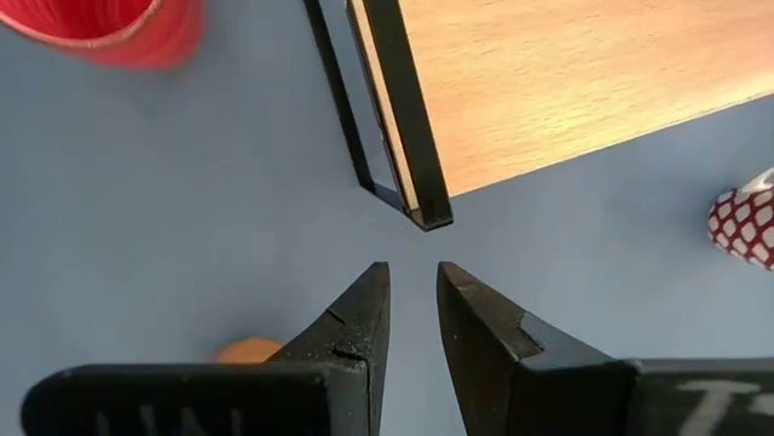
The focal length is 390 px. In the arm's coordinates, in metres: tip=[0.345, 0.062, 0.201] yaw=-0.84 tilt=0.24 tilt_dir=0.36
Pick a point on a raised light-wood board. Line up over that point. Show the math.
Raised light-wood board: at (569, 84)
Where the gripper would land: (377, 207)
Offset right in the image ≈ 0.074 m
Offset up in the image ≈ 0.068 m
Image right, in the arm's axes = (cos(yaw), sin(yaw)) = (cos(-0.84), sin(-0.84)) = (0.667, -0.745)
Image up, in the arm's axes = (-sin(yaw), cos(yaw)) = (0.745, 0.667)
Move = offset right × image right + offset up × image up = 0.074 × (0.667, -0.745) + 0.068 × (0.745, 0.667) = (0.100, -0.010) m
New position = tip + move = (0.345, 0.062) + (0.100, -0.010) = (0.445, 0.052) m
Distance to move = √(0.100² + (-0.010)²) = 0.100 m
Lined up to begin with (within 0.02 m)? 0.100 ≥ 0.02, so no
